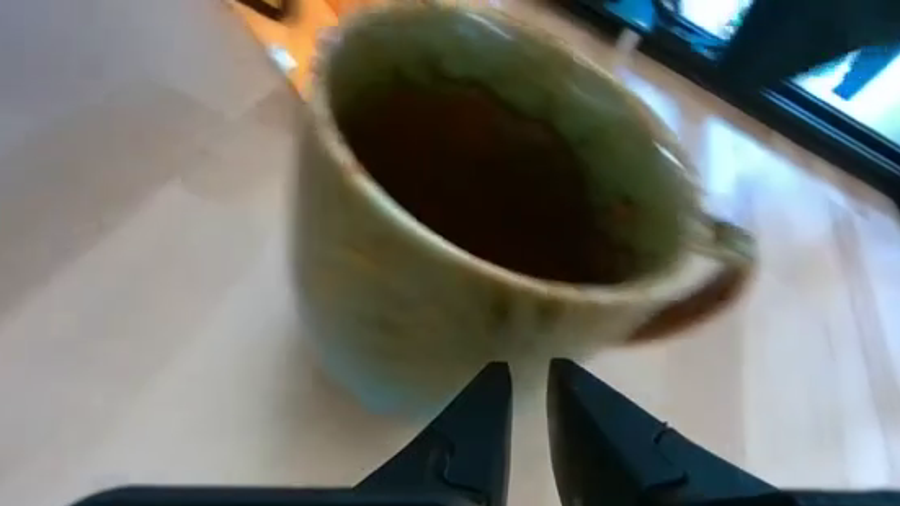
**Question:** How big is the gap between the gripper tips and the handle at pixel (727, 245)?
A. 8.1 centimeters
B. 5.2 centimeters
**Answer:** A. 8.1 centimeters

